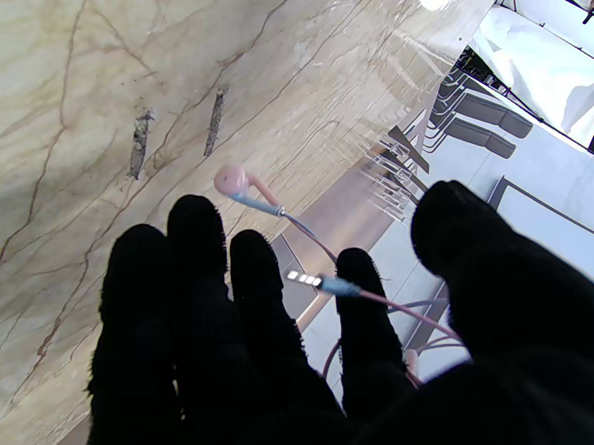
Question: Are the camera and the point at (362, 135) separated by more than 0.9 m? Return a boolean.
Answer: false

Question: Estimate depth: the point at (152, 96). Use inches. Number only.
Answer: 6.2

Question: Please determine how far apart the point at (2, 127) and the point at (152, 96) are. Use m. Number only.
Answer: 0.061

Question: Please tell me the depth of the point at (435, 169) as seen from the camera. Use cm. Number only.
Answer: 90.0

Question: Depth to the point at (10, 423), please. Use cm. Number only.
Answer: 25.1

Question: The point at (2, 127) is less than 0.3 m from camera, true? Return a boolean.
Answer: true

